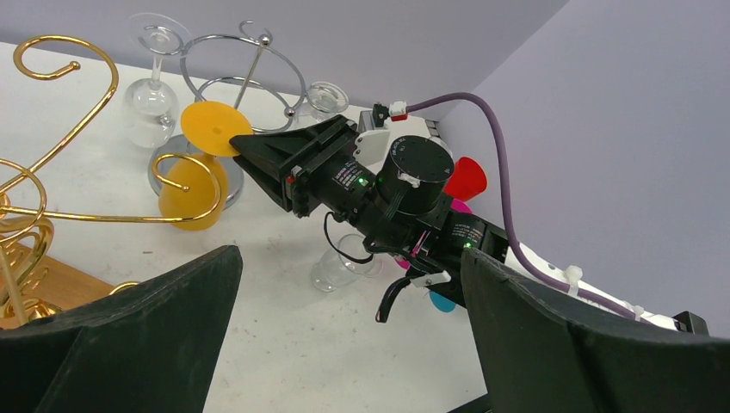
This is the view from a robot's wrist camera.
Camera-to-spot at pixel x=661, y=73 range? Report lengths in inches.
Around 26.8 inches.
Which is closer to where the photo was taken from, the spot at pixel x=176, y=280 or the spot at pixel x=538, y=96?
The spot at pixel x=176, y=280.
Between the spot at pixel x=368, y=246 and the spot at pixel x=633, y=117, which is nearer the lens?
The spot at pixel x=368, y=246.
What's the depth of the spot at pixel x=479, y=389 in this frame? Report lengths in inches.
Around 28.6 inches.
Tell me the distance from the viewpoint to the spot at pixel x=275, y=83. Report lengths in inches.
Around 31.9 inches.
